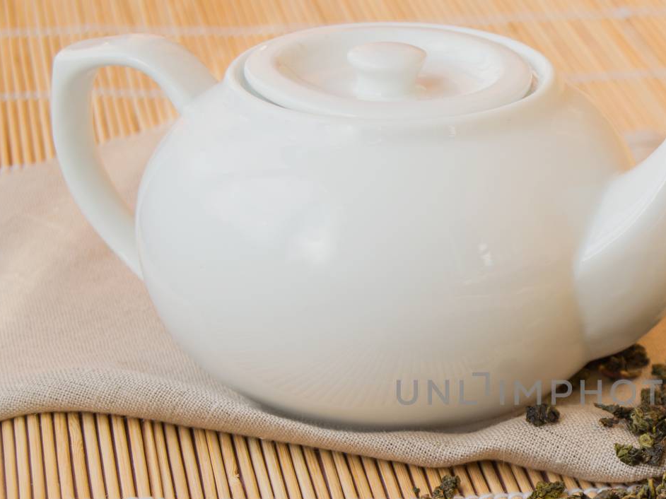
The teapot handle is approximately 37 mm in width.
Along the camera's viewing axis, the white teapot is 447 mm out.
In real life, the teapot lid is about 78 mm long.
